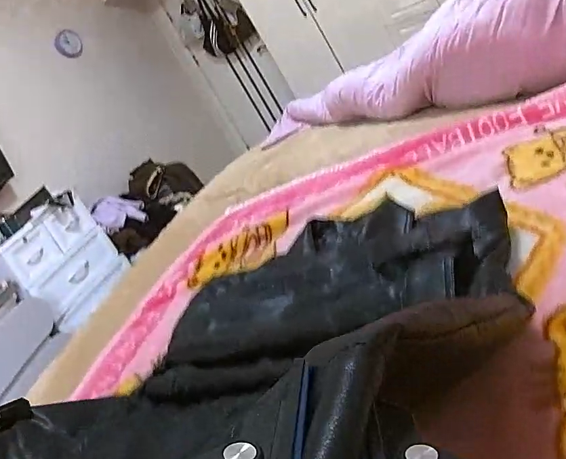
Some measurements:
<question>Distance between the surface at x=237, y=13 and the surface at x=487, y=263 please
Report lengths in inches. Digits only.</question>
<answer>135.2</answer>
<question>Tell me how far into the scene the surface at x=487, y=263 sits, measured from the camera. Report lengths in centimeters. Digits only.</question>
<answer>33.8</answer>
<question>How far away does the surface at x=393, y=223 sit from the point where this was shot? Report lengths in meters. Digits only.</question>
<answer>0.513</answer>
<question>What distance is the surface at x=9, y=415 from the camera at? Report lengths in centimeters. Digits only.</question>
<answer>32.0</answer>
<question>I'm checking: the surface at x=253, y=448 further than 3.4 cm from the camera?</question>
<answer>yes</answer>
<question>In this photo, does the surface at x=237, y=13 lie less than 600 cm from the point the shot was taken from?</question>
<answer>yes</answer>
